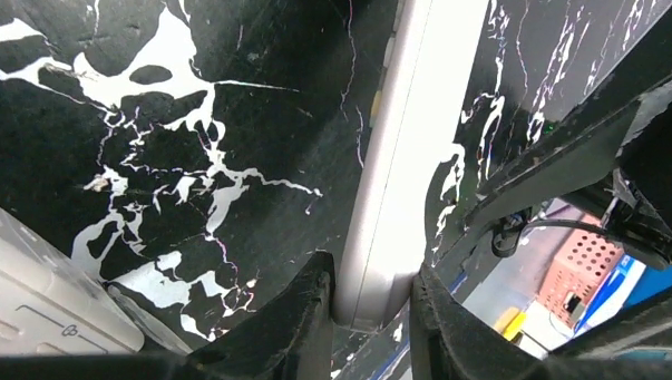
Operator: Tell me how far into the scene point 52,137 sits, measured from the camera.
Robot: The camera is 0.109 m from point 52,137.
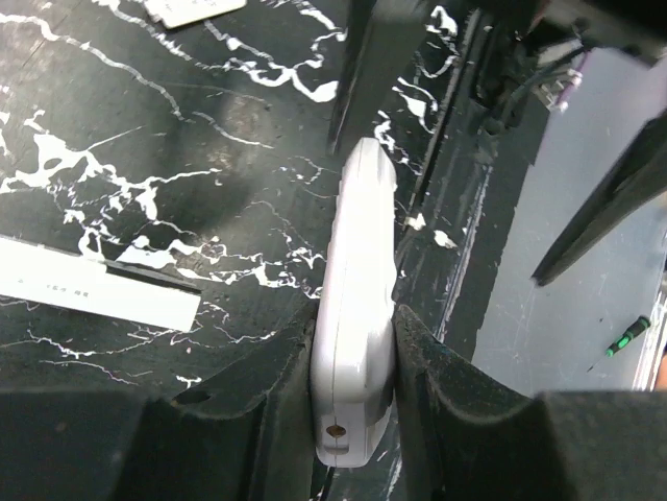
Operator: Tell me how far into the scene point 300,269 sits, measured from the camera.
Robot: The camera is 0.327 m from point 300,269.
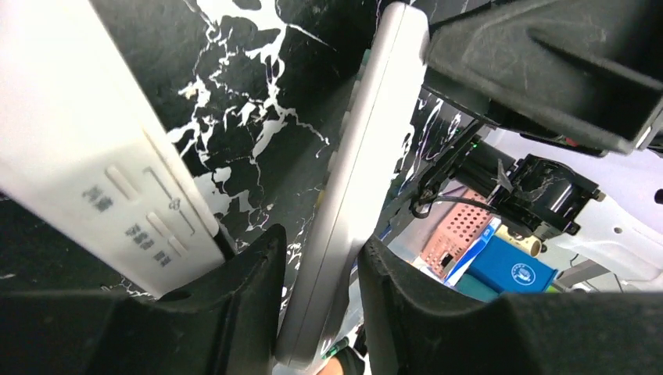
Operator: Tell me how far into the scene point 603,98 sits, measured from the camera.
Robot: The camera is 0.125 m from point 603,98.
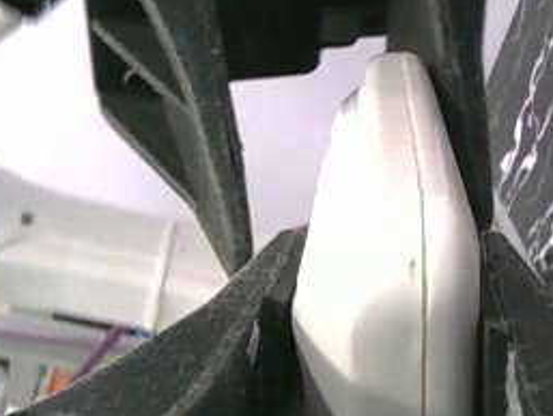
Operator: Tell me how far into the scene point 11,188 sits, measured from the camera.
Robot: The camera is 0.520 m from point 11,188.
